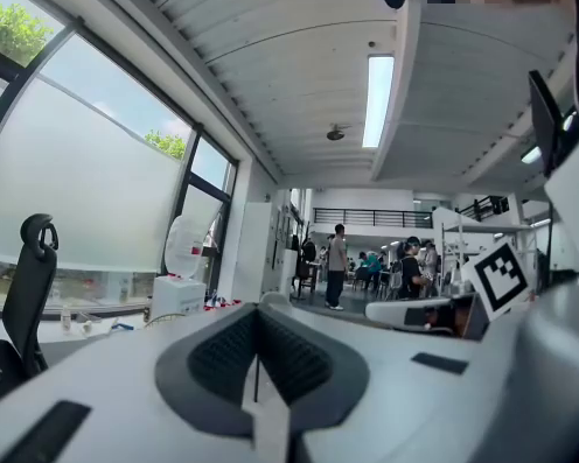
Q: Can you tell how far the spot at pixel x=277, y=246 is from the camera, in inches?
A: 102.5 in
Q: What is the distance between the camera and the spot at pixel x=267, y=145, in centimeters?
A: 265.6 cm
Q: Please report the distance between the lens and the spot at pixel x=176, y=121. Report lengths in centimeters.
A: 144.6 cm
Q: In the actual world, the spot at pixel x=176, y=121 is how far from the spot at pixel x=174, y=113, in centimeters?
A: 9.5 cm
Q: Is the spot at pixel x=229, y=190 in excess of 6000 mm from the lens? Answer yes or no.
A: No
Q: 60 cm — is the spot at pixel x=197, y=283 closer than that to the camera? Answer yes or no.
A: No
